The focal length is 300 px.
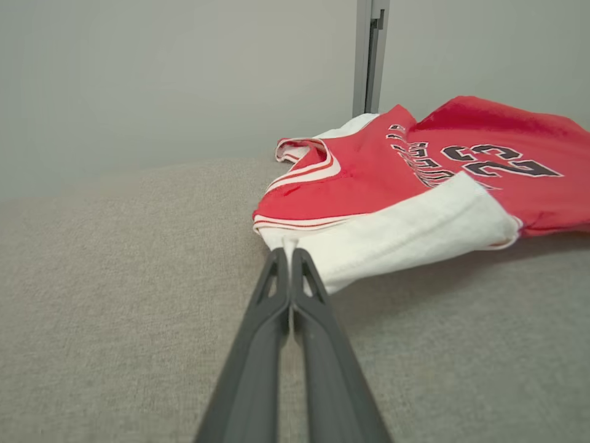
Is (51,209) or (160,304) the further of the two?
(51,209)

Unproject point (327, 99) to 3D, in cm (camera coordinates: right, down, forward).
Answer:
(7.1, -26.2, 65.9)

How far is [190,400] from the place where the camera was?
0.146 metres

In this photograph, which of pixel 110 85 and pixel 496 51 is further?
pixel 496 51

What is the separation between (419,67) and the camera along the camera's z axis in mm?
661

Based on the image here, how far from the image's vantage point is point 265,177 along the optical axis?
0.332 metres

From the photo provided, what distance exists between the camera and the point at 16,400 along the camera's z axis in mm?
152

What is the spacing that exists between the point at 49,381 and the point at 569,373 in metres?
0.276

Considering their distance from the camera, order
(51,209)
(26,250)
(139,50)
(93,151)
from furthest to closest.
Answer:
(93,151)
(139,50)
(51,209)
(26,250)

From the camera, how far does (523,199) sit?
0.226m

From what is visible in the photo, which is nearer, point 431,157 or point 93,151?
point 431,157

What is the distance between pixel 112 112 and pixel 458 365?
0.692m

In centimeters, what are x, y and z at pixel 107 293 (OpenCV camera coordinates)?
(-13.1, 5.1, 20.7)

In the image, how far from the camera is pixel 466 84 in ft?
2.263

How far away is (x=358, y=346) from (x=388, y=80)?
655mm

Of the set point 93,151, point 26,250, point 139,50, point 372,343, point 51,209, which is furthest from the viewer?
point 93,151

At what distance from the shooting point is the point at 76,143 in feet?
2.008

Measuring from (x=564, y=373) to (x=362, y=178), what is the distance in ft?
0.615

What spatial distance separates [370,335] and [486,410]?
6.2 centimetres

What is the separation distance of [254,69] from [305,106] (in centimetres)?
12.7

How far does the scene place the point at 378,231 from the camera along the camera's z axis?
16.0 centimetres

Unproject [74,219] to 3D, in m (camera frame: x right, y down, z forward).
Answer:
(-0.222, -0.002, 0.299)

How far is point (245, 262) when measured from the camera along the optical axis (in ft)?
0.720
